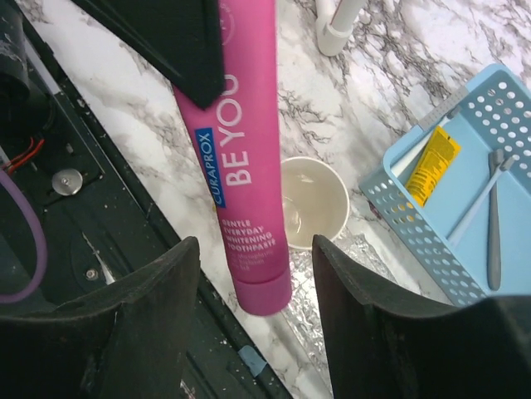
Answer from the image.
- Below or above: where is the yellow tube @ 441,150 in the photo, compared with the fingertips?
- The yellow tube @ 441,150 appears above the fingertips in the photo.
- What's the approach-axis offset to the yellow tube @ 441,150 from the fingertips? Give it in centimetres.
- 23.5 cm.
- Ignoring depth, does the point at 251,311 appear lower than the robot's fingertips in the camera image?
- Yes.
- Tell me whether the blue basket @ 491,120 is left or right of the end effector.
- The answer is right.
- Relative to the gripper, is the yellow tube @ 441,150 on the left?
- no
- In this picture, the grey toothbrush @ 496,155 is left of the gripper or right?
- Right, judging by the image.
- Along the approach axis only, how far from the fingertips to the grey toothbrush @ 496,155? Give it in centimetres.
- The grey toothbrush @ 496,155: 23.8 cm.
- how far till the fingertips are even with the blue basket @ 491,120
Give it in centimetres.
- 26.6 cm forward.
